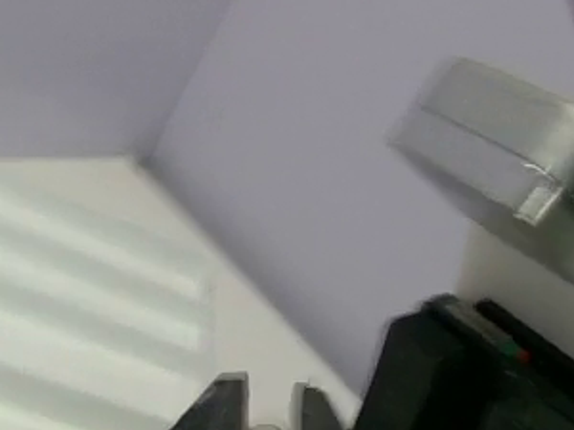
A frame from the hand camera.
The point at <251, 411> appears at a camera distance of 642 millimeters.
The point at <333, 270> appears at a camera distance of 877 millimeters.
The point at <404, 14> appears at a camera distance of 800 millimeters.
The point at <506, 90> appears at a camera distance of 145 millimeters.
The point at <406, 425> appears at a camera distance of 168 millimeters.
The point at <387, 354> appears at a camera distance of 178 millimeters.
